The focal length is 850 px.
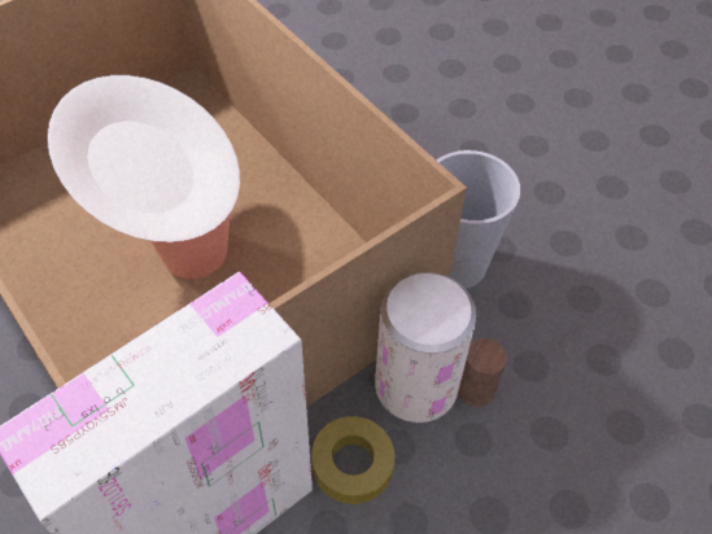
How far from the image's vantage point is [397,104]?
2.884 feet

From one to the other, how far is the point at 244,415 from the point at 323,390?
0.706 feet

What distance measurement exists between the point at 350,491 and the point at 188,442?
0.692 feet

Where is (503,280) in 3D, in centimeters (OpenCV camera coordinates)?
(12.9, 1.2, 75.7)

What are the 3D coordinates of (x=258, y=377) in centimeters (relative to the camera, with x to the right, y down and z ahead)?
(-5.2, 5.9, 45.2)

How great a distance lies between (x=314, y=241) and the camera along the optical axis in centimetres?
77.4

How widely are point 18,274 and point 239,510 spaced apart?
1.082 ft

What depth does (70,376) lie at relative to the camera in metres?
0.691

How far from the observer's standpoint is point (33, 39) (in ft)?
2.457

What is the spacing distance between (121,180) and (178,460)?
0.958ft

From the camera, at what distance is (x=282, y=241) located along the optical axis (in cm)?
77.4

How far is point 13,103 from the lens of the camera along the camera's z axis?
0.782 m

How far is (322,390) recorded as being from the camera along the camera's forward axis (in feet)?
2.236

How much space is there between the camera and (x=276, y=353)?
450mm

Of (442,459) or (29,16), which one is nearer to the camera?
(442,459)
